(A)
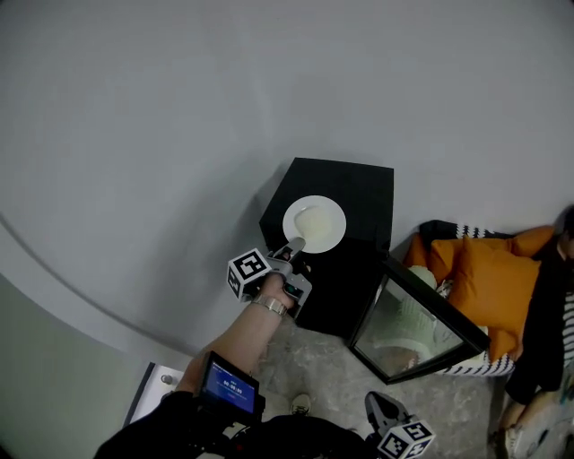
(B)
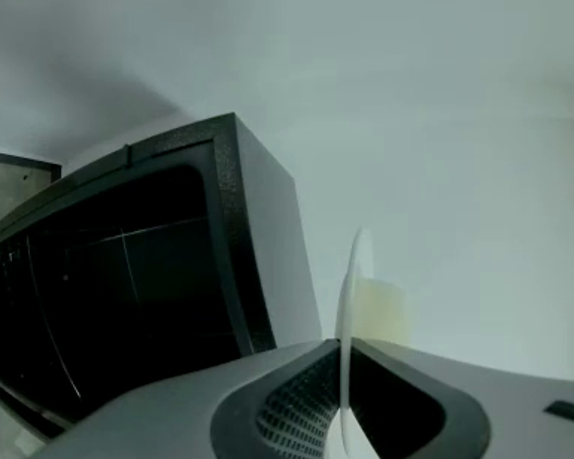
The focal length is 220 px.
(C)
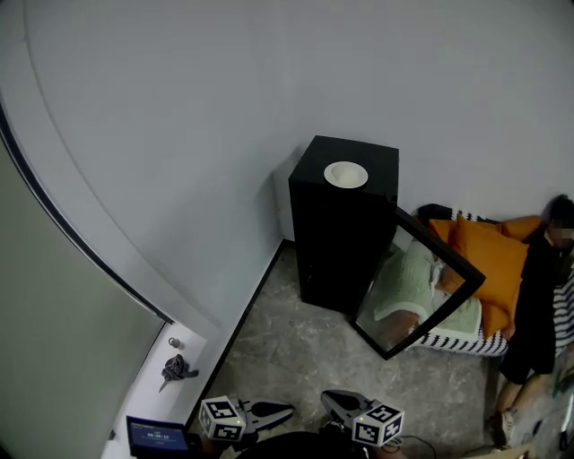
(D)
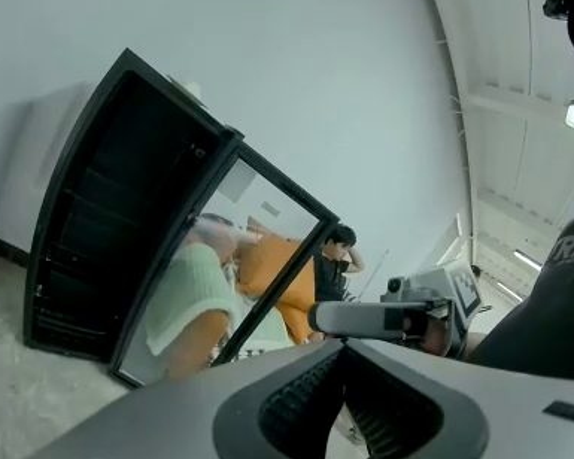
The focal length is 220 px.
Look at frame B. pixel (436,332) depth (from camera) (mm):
607
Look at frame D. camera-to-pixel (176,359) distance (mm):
792
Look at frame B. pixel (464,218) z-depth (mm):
570
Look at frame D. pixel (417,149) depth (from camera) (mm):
1791
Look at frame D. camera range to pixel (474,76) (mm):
1353
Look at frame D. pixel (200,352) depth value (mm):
786
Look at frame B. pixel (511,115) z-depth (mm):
504
